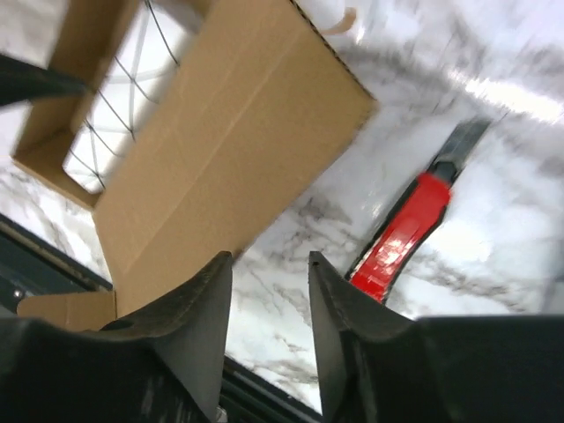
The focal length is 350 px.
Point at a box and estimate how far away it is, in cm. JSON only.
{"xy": [269, 123], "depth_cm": 16.4}
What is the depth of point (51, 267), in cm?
44.7
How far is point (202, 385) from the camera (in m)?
0.090
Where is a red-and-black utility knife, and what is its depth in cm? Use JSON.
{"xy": [418, 211], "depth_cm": 24.2}
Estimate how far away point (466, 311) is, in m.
0.270
